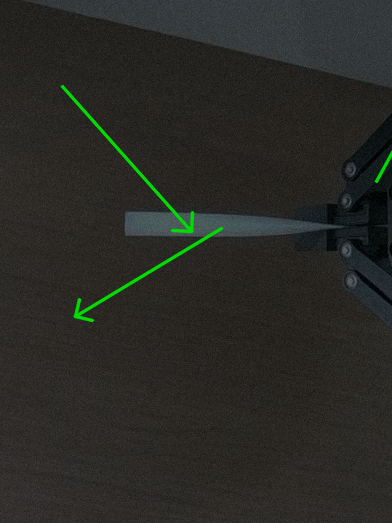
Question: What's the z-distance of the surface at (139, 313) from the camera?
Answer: 34.4 centimetres

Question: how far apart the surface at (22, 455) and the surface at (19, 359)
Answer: 6.5 centimetres

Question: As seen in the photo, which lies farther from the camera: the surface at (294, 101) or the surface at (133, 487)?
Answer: the surface at (294, 101)

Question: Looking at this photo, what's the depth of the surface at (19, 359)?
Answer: 30.6 centimetres

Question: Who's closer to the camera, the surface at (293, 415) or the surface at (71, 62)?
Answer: the surface at (293, 415)

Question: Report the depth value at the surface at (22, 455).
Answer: 26.9 centimetres

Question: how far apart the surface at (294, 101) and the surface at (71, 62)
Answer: 33.1 centimetres

